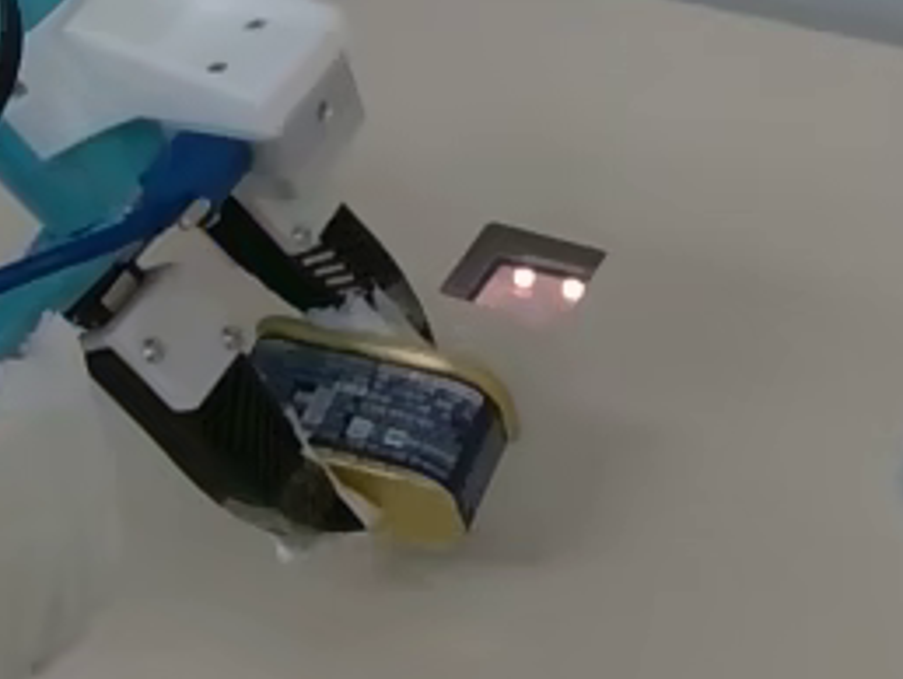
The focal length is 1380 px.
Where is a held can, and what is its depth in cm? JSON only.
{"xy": [390, 425], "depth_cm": 44.3}
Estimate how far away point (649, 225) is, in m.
0.643
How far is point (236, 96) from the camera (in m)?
0.343
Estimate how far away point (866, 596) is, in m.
0.508
